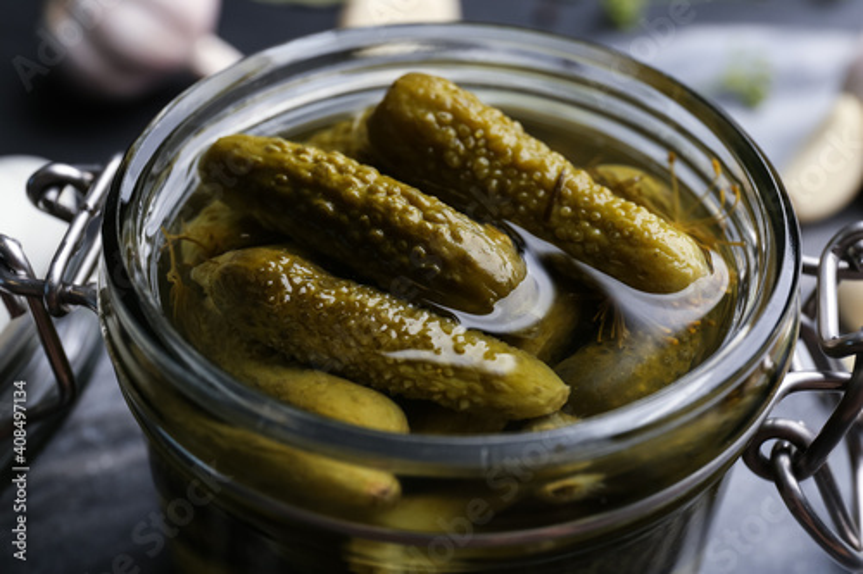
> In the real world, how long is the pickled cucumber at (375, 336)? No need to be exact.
56 millimetres
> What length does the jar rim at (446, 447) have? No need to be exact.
96 millimetres
